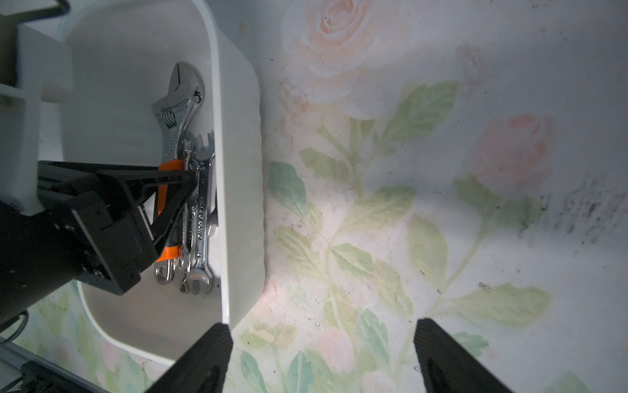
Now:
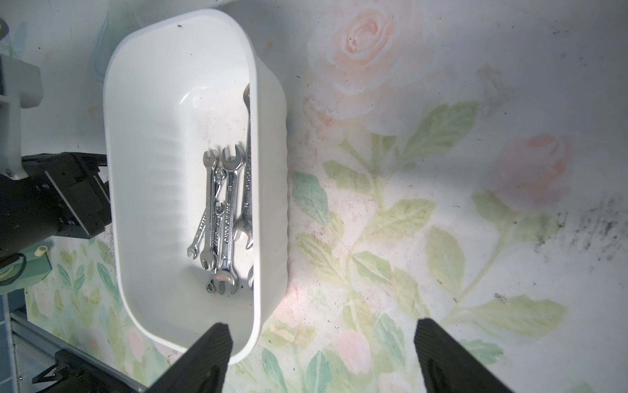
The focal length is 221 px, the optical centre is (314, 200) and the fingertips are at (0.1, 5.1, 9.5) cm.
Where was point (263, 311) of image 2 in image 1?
[233, 312]
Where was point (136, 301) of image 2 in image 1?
[99, 306]
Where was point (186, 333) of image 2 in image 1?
[157, 338]
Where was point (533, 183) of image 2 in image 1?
[515, 165]
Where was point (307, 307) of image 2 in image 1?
[287, 305]
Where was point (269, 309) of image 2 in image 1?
[241, 309]
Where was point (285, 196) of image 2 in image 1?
[261, 188]
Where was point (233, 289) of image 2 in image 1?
[207, 288]
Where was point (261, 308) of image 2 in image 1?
[230, 309]
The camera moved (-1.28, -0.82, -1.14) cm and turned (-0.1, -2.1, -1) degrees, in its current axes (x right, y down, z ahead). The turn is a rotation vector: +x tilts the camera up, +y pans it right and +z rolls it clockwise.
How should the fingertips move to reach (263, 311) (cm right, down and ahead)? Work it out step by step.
Same point in image 1: (233, 312)
Lens distortion: small
With the camera's turn undone = (233, 312) rotated by (0.1, 2.1, 1) degrees = (240, 309)
Parallax in x = 240 − 263 = -23 px
Pixels from centre = 240 − 314 = -74 px
Depth = (focal length × move right − pixels from centre × move ahead) / parallax = (221 × (-1.28) − (-74) × (-1.14)) / (-23) = (-282.88 − 84.36) / (-23) = -367.24 / (-23) = 16.0 cm
Right of the camera ≈ -3.7 cm
Down from the camera ≈ 7.5 cm
Offset = (right, down, depth) − fingertips = (-3.7, 7.5, 16.0) − (0.1, 5.1, 9.5) = (-3.8, 2.4, 6.5) cm
Between the fingers? no
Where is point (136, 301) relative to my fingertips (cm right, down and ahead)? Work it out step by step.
Same point in image 1: (99, 306)
Lens distortion: small
With the camera's turn undone = (99, 306) rotated by (0.1, 2.1, 1) degrees = (113, 298)
Parallax in x = 113 − 136 = -23 px
Pixels from centre = 113 − 314 = -201 px
Depth = (focal length × move right − pixels from centre × move ahead) / parallax = (221 × (-1.28) − (-201) × (-1.14)) / (-23) = (-282.88 − 229.14) / (-23) = -512.02 / (-23) = 22.3 cm
Right of the camera ≈ -18.1 cm
Down from the camera ≈ 9.5 cm
Offset = (right, down, depth) − fingertips = (-18.1, 9.5, 22.3) − (0.1, 5.1, 9.5) = (-18.2, 4.4, 12.8) cm
Between the fingers? no
